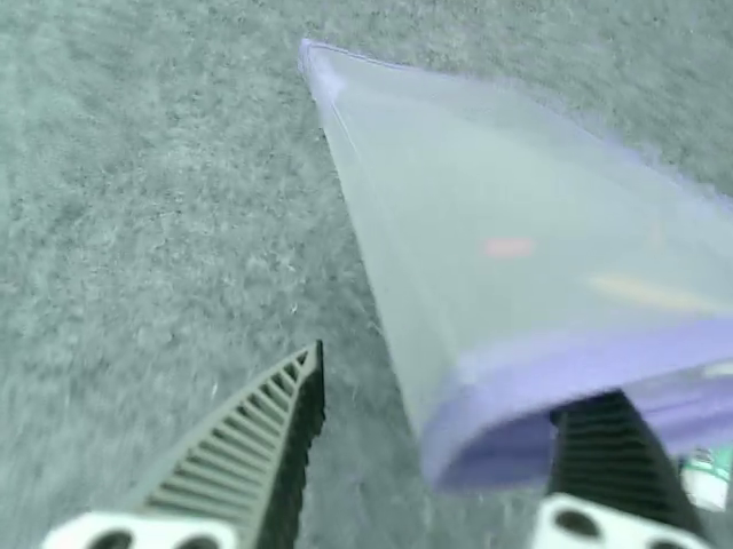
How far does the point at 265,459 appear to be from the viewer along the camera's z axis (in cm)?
9.0

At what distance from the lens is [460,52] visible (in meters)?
0.299

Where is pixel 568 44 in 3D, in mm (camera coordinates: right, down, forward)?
(127, -144, 326)

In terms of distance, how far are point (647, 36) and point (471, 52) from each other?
0.141 m

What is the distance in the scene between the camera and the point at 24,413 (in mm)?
192

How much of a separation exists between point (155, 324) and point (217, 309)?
0.082 ft

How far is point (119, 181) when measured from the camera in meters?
0.226

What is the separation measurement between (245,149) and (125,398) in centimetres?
12.2

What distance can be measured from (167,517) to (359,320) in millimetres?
165

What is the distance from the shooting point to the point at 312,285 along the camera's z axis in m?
0.237

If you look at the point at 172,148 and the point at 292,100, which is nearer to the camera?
the point at 172,148

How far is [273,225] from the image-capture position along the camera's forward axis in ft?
0.786

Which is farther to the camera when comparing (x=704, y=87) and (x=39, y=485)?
(x=704, y=87)

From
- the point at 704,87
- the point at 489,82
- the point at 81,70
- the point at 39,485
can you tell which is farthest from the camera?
the point at 704,87

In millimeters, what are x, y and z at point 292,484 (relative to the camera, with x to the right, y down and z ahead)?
(-13, 39, 96)

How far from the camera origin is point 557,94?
0.312 meters

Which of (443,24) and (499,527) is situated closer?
(499,527)

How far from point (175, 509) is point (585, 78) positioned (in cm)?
33.3

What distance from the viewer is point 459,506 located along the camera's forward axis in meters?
0.228

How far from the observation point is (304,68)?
267mm

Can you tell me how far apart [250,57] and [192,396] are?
6.55 inches

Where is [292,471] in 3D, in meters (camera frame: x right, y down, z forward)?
(-0.013, 0.037, 0.096)

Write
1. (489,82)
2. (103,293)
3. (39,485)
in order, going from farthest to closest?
(489,82)
(103,293)
(39,485)
